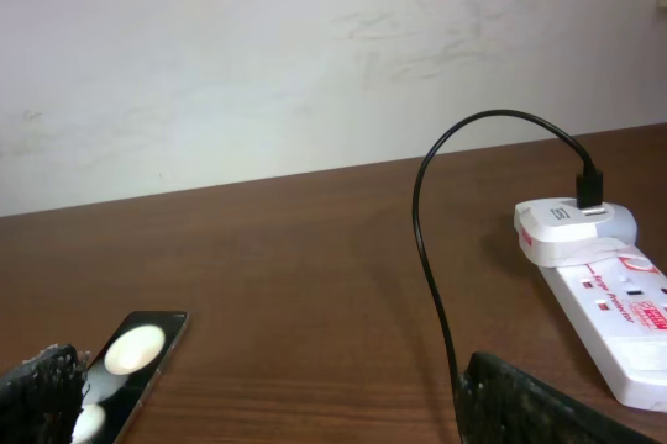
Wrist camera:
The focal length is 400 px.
- the white adapter seen at <613, 289> lateral side vs the fingertips: right
- the white adapter seen at <613, 289> forward offset from fingertips along the gripper's axis: 160 millimetres
